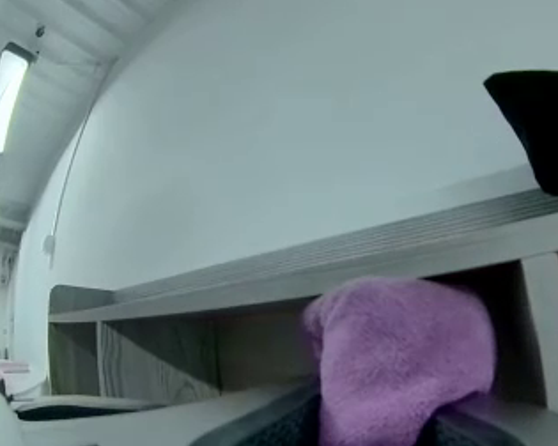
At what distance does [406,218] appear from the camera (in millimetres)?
199

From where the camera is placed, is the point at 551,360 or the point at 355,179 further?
the point at 355,179

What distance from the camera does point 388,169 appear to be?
0.235 m

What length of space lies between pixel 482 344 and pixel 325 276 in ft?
0.207

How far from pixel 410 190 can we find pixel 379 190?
2.9cm

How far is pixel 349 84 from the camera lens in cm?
29.7

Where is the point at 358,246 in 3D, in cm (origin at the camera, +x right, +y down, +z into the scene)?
(6.3, 1.9, 20.5)

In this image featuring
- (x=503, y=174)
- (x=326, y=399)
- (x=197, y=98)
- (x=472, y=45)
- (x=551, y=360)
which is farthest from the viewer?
(x=197, y=98)

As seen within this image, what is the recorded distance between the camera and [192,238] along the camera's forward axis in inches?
15.80

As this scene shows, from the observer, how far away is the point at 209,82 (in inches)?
20.91

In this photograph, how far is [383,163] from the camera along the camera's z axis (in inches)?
9.44

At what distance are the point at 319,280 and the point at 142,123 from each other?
79.7 centimetres

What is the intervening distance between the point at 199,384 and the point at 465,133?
1.240ft

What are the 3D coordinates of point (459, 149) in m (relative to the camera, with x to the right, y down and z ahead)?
(0.155, -0.069, 0.195)

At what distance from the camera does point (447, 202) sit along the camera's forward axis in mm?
192

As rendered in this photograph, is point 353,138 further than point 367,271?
Yes

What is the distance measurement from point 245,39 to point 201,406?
2.012ft

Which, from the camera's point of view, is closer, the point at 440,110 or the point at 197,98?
the point at 440,110

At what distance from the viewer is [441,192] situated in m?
0.197

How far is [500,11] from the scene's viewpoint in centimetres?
19.7

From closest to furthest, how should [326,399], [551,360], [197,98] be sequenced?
[551,360], [326,399], [197,98]

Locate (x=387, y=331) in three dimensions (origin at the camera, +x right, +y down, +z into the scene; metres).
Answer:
(0.033, 0.035, 0.074)

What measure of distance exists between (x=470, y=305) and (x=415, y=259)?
30mm
